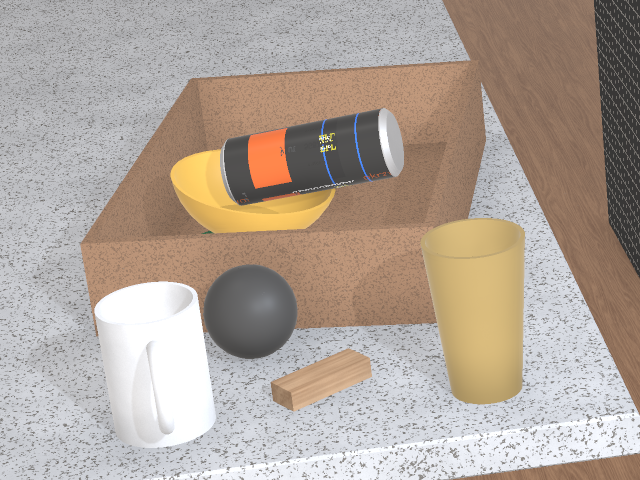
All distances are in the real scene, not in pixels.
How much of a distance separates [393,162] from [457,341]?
0.791 ft

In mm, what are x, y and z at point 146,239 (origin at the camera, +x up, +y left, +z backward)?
(0, 126, -1462)

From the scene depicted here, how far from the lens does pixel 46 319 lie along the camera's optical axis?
1.538m

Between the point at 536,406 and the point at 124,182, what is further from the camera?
the point at 124,182

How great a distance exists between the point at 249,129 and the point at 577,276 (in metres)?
1.455

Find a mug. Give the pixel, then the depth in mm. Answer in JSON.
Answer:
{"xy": [155, 364], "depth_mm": 1269}

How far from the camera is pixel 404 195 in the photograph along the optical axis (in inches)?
66.23

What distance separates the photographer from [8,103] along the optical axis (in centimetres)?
206.2

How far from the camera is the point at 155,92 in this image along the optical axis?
203.8 centimetres

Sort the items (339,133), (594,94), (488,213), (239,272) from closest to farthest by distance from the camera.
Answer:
1. (239,272)
2. (339,133)
3. (488,213)
4. (594,94)

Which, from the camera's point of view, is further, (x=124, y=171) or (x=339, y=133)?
(x=124, y=171)

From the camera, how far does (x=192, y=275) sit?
57.66 inches

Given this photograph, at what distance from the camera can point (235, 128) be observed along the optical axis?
5.963 ft

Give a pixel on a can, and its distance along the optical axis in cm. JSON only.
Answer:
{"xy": [312, 157], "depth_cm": 151.8}

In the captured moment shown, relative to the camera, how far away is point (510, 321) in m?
1.302

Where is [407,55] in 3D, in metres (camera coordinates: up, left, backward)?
(0.188, -0.089, -2.054)

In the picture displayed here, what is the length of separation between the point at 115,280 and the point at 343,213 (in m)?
0.256

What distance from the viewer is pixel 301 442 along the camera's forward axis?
1.304 metres

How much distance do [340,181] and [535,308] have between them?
7.23 inches
